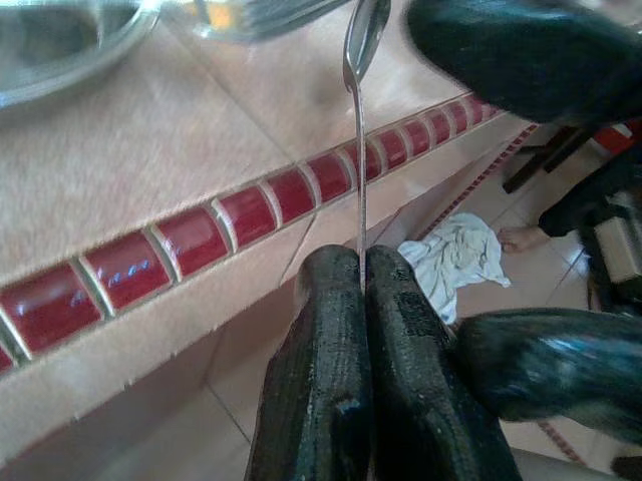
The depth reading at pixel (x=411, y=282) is 82 mm.
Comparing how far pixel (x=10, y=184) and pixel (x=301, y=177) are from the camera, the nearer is pixel (x=10, y=184).
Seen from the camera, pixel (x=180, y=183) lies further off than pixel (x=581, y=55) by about 37 mm.
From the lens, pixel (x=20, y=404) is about 101 mm away.
